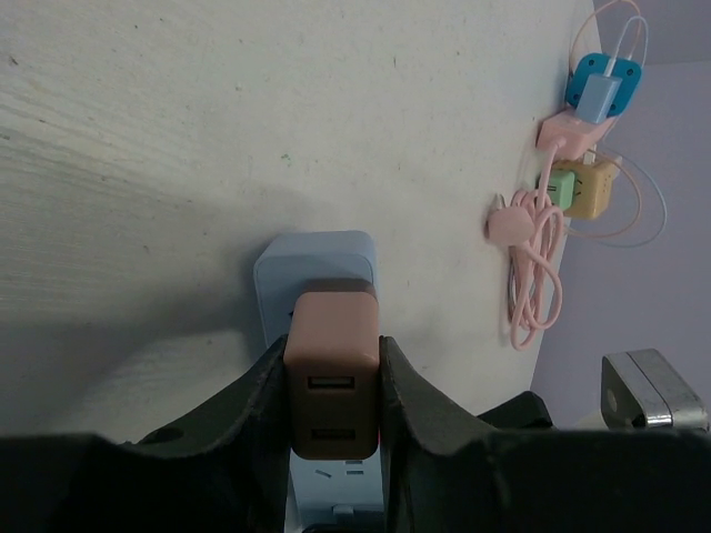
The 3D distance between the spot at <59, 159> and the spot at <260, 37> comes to 3.2 inches.
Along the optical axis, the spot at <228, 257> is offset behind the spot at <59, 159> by 2.0 inches.
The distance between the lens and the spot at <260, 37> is 6.0 inches.
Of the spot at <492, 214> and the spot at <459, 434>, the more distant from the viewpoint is the spot at <492, 214>.
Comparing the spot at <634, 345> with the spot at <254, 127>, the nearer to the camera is the spot at <254, 127>.
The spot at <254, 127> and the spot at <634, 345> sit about 26.4 inches from each other.
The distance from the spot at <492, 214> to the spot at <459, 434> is 12.3 inches.
